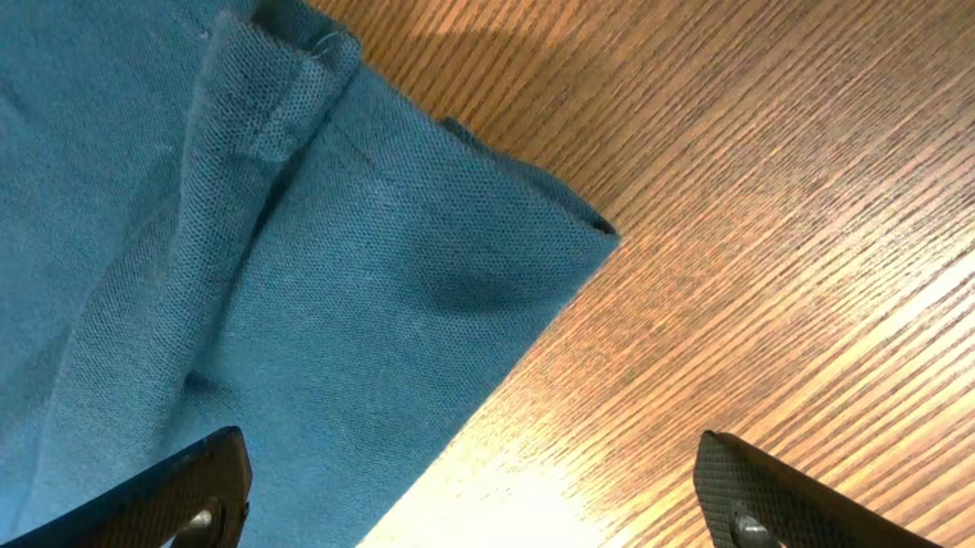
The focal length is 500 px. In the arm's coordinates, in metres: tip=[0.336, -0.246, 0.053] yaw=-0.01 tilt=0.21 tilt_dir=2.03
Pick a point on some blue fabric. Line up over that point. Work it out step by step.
Blue fabric: at (293, 268)
Going straight down, the gripper lands at: (501, 345)
Gap right in the image ≈ -0.061 m
Gap up in the image ≈ 0.023 m
Image right, in the arm's axes = (cos(yaw), sin(yaw)) = (cos(-0.01), sin(-0.01)) = (1.000, -0.010)
Image up, in the arm's axes = (-sin(yaw), cos(yaw)) = (0.010, 1.000)
Move = gap right * image right + gap up * image up = -0.061 * (1.000, -0.010) + 0.023 * (0.010, 1.000) = (-0.061, 0.024) m
Goal = tip + move = (0.336, -0.246) + (-0.061, 0.024) = (0.275, -0.222) m
Distance to move = sqrt((-0.061)^2 + 0.024^2) = 0.066 m
Lined up to begin with (within 0.02 m)? 0.066 >= 0.02, so no
